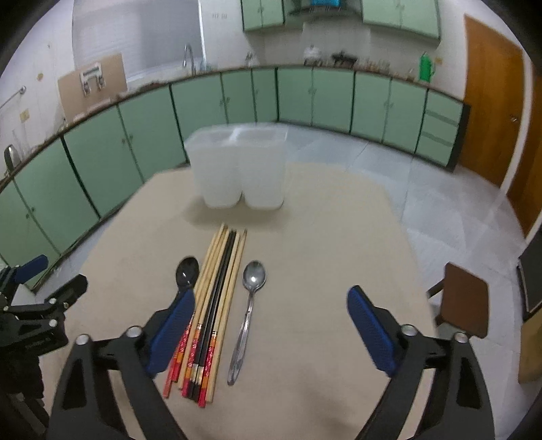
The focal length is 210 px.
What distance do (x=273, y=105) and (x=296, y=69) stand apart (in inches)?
21.07

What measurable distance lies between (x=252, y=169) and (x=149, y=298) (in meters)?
0.22

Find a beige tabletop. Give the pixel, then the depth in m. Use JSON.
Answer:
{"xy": [339, 237], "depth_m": 0.273}

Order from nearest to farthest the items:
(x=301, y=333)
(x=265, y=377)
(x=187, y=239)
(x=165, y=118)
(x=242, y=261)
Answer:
(x=265, y=377), (x=301, y=333), (x=242, y=261), (x=187, y=239), (x=165, y=118)

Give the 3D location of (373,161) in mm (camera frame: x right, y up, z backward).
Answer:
(859, 579, -1528)

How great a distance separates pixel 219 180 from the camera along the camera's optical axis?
292mm

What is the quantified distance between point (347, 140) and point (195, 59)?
1859 millimetres

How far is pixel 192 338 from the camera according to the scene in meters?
0.18

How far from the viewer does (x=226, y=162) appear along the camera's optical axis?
0.879 feet

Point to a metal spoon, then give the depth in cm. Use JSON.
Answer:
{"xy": [249, 305], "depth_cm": 21.1}

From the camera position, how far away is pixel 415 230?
0.95m

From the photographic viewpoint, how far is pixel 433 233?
3.023ft

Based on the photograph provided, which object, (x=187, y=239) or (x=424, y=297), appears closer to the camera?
(x=424, y=297)

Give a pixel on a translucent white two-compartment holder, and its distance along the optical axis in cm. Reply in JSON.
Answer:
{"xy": [239, 169], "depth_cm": 28.0}

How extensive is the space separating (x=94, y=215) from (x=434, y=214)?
2285mm

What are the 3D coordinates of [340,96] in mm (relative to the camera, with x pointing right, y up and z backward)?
(705, 1374, -1721)

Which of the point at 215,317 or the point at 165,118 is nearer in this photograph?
the point at 215,317

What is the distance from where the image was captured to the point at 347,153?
5.411ft

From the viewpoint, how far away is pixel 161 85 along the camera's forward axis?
1.06 meters

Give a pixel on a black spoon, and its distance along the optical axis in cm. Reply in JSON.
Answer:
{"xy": [187, 272], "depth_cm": 23.8}

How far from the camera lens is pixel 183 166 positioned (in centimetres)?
157.3
